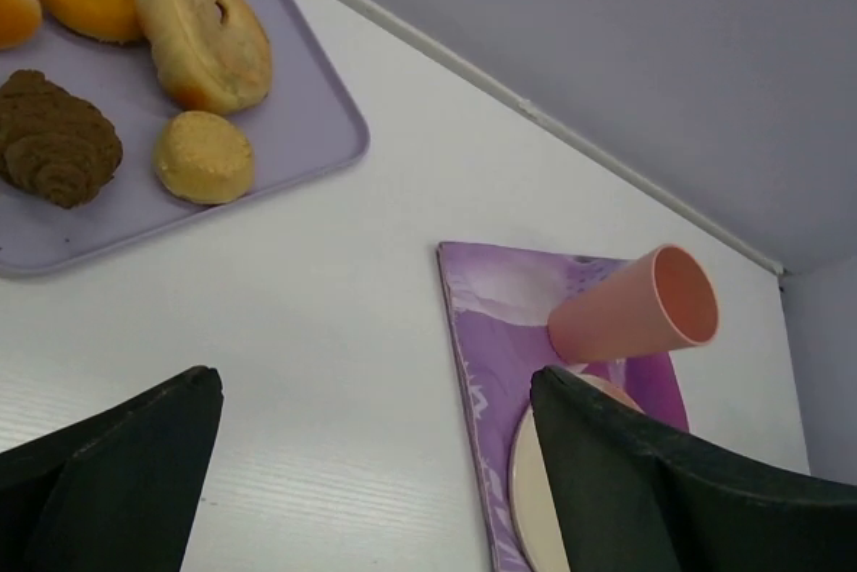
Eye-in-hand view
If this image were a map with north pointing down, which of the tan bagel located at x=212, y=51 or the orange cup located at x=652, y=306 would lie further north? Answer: the orange cup
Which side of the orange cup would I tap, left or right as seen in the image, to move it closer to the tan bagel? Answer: right
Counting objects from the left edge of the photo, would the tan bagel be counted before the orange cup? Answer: yes
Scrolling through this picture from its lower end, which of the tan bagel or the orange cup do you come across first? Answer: the orange cup
